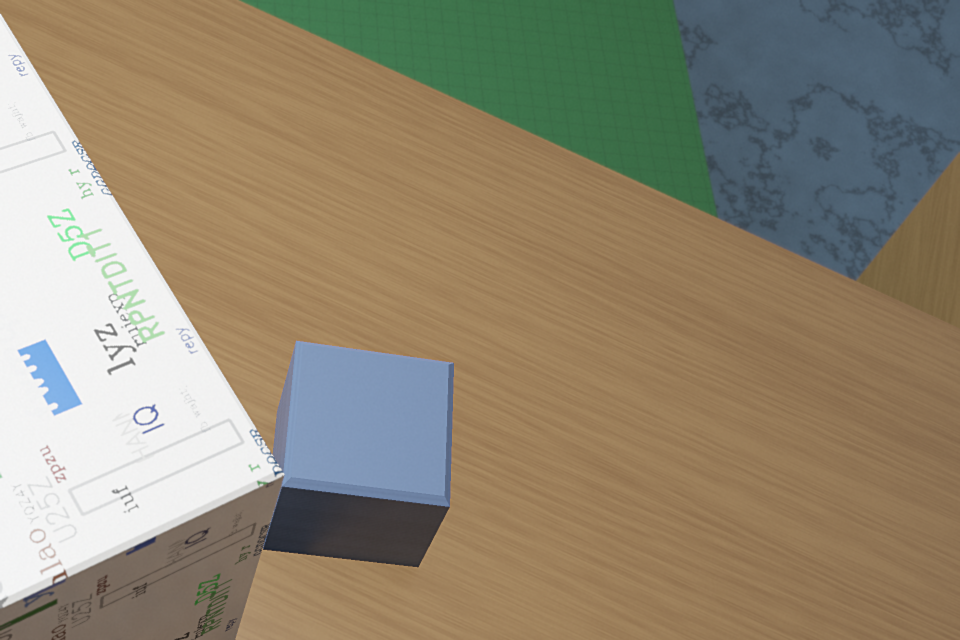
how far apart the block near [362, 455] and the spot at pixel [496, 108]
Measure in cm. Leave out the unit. 95
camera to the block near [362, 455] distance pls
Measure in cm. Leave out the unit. 27
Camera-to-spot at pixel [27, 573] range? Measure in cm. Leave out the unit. 20
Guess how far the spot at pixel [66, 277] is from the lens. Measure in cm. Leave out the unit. 22
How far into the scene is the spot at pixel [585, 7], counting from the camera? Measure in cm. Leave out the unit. 129
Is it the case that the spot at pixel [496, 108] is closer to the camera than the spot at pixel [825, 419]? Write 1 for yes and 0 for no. 0
